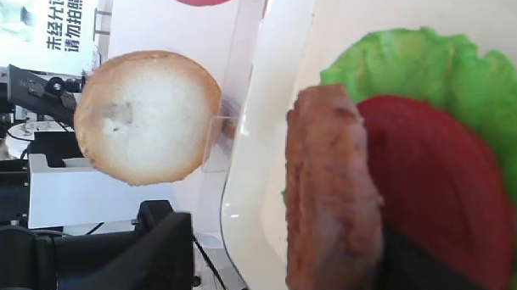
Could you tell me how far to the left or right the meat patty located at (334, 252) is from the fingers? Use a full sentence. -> Compared with the fingertips, the meat patty located at (334, 252) sits off to the side by 1.4 cm right.
